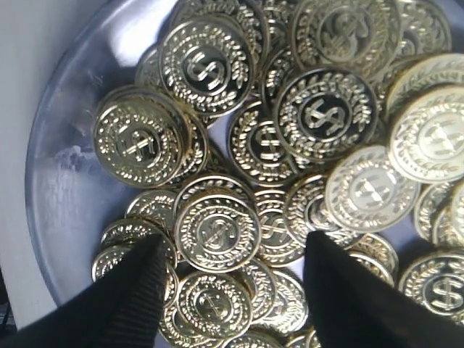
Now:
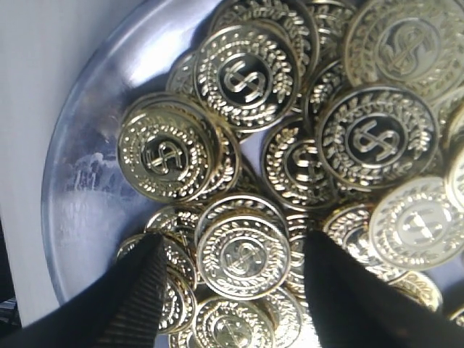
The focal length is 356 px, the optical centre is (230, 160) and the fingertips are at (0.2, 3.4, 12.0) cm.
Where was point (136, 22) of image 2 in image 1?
[103, 20]
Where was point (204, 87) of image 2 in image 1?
[169, 78]
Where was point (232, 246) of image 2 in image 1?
[206, 224]
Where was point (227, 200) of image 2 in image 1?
[199, 181]
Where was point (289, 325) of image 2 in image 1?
[264, 294]
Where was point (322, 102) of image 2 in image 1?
[276, 86]
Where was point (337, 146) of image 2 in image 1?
[292, 124]
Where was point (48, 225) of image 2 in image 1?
[33, 216]
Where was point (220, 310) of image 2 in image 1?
[201, 285]
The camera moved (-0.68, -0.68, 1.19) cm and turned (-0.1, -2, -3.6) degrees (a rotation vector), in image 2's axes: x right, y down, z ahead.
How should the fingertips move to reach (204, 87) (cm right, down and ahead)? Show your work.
Same point in image 1: (169, 78)
Lens distortion: small
Corrected for the turn = (169, 78) rotated by (0.1, 2, 3.6) degrees = (187, 75)
Parallax in x = 187 − 204 = -17 px
Pixels from centre = 187 − 230 = -43 px
Depth = (focal length × move right − pixels from centre × move ahead) ÷ parallax = (356 × (-0.68) − (-43) × 1.19) ÷ (-17) = (-242.08 − (-51.17)) ÷ (-17) = -190.91 ÷ (-17) = 11.2 cm
Right of the camera = (x − centre x) × depth ÷ focal length = (204 − 230) × 11.2 ÷ 356 = -0.8 cm
Down from the camera = (y − centre y) × depth ÷ focal length = (87 − 160) × 11.2 ÷ 356 = -2.3 cm
Offset = (right, down, depth) − fingertips = (-0.8, -2.3, 11.2) − (0.2, 3.4, 12.0) = (-1.0, -5.7, -0.8) cm
Between the fingers? no
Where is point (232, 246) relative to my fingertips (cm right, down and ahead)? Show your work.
Same point in image 1: (206, 224)
Lens distortion: small
Corrected for the turn = (206, 224) rotated by (0.1, 2, 3.6) degrees = (215, 222)
Parallax in y = 222 − 246 = -24 px
Pixels from centre = 222 − 160 = 62 px
Depth = (focal length × move down − pixels from centre × move ahead) ÷ parallax = (356 × (-0.68) − 62 × 1.19) ÷ (-24) = (-242.08 − 73.78) ÷ (-24) = -315.86 ÷ (-24) = 13.2 cm
Right of the camera = (x − centre x) × depth ÷ focal length = (232 − 230) × 13.2 ÷ 356 = 0.1 cm
Down from the camera = (y − centre y) × depth ÷ focal length = (246 − 160) × 13.2 ÷ 356 = 3.2 cm
Offset = (right, down, depth) − fingertips = (0.1, 3.2, 13.2) − (0.2, 3.4, 12.0) = (-0.1, -0.2, 1.2) cm
Between the fingers? maybe
